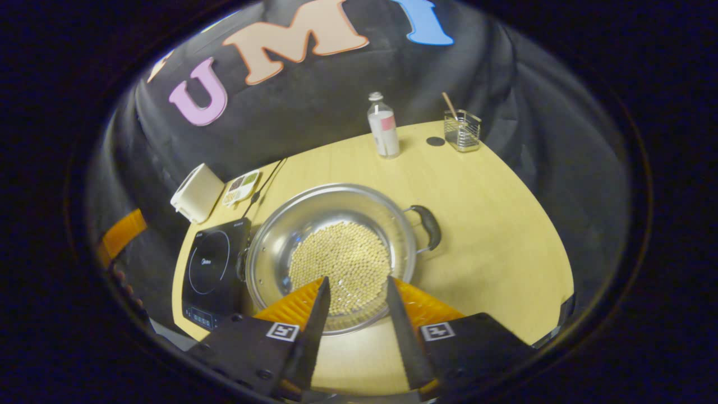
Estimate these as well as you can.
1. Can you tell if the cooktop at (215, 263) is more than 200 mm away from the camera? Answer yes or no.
yes
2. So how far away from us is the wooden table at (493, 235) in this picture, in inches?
9.9 in
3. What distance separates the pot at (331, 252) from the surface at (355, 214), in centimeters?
9.5 cm
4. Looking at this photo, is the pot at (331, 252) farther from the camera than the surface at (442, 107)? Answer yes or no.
no
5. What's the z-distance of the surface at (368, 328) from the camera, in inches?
8.7 in
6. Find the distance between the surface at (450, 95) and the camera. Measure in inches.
17.6 in
